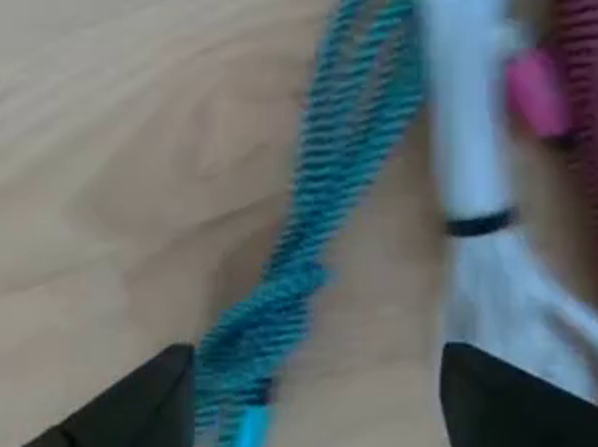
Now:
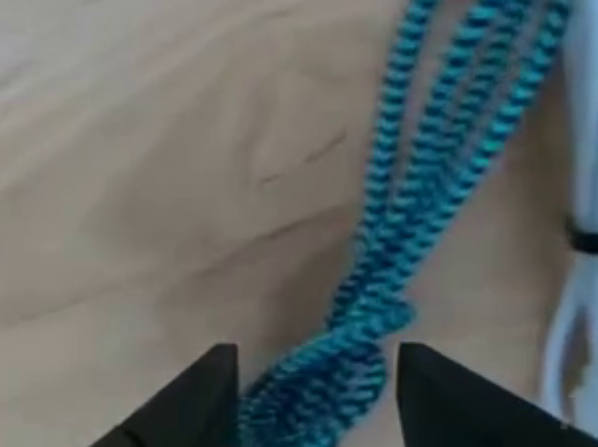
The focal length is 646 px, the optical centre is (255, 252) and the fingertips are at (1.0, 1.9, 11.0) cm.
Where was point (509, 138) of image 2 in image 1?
[396, 144]
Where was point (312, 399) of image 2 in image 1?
[246, 343]
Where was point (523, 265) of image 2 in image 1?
[410, 240]
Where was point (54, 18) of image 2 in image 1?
[38, 49]
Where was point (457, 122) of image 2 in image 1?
[359, 131]
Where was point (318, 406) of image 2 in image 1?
[247, 349]
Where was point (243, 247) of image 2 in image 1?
[190, 232]
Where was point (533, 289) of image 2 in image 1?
[420, 258]
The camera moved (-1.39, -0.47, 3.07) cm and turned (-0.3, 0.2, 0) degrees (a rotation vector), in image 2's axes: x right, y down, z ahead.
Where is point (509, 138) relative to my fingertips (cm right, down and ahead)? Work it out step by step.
In image 1: (396, 144)
Lens distortion: small
With the camera's turn undone = (396, 144) rotated by (0.3, -0.2, 0) degrees = (394, 141)
Shift in x = 394 - 509 = -115 px
Pixels from centre = 394 - 255 = 139 px
Depth = (focal length * move right - pixels from centre * move ahead) / shift = (646 * (-1.39) - 139 * 3.07) / (-115) = (-897.94 - 426.73) / (-115) = -1324.67 / (-115) = 11.5 cm
Right of the camera = (x - centre x) * depth / focal length = (509 - 255) * 11.5 / 646 = 4.5 cm
Down from the camera = (y - centre y) * depth / focal length = (138 - 252) * 11.5 / 646 = -2.0 cm
From the fingertips = (right, down, depth) - fingertips = (4.5, -2.0, 11.5) - (1.0, 1.9, 11.0) = (3.5, -3.9, 0.5) cm
Would closing now pinch that exact spot? no
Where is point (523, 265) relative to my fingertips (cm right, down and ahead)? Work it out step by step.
In image 1: (410, 240)
Lens distortion: small
With the camera's turn undone = (410, 240) rotated by (0.3, -0.2, 0) degrees = (408, 237)
Shift in x = 408 - 523 = -115 px
Pixels from centre = 408 - 255 = 153 px
Depth = (focal length * move right - pixels from centre * move ahead) / shift = (646 * (-1.39) - 153 * 3.07) / (-115) = (-897.94 - 469.71) / (-115) = -1367.65 / (-115) = 11.9 cm
Right of the camera = (x - centre x) * depth / focal length = (523 - 255) * 11.9 / 646 = 4.9 cm
Down from the camera = (y - centre y) * depth / focal length = (265 - 252) * 11.9 / 646 = 0.2 cm
From the fingertips = (right, down, depth) - fingertips = (4.9, 0.2, 11.9) - (1.0, 1.9, 11.0) = (3.9, -1.7, 0.9) cm
Would closing now pinch that exact spot? maybe
